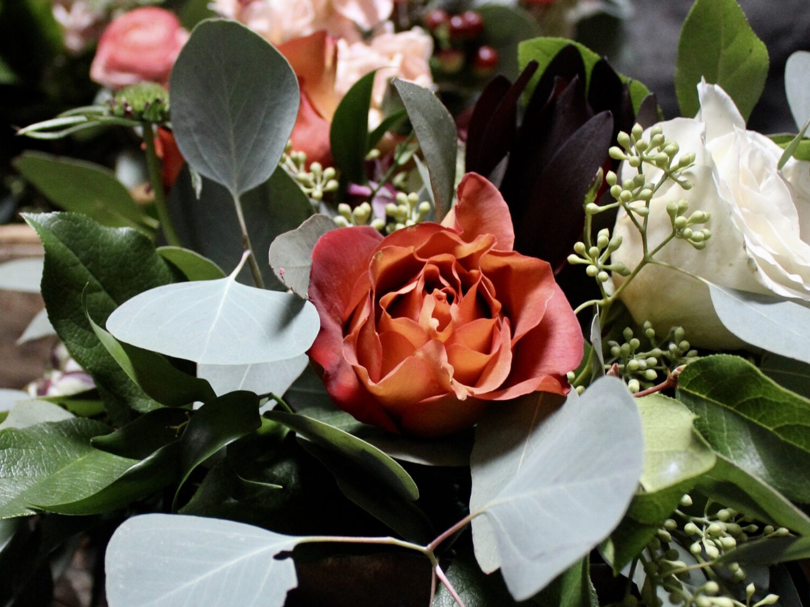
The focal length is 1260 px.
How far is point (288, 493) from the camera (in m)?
0.328
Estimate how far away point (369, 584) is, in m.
0.343
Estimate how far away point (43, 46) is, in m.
0.631
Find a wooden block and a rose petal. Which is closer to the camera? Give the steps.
Wooden block: pixel (12, 316), depth ≈ 54.9 cm
Rose petal: pixel (331, 308), depth ≈ 31.4 cm
Comparison: 31.4 < 54.9
Closer: rose petal
